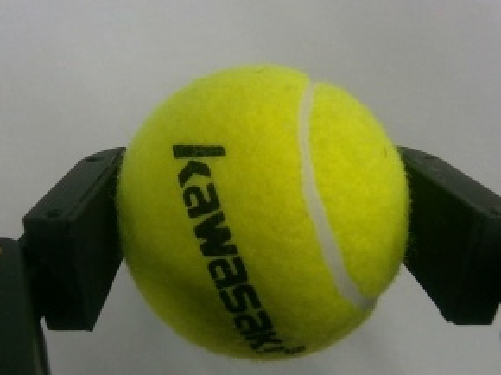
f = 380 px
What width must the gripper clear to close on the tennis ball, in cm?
6.1 cm.
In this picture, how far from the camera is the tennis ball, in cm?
6.7 cm.
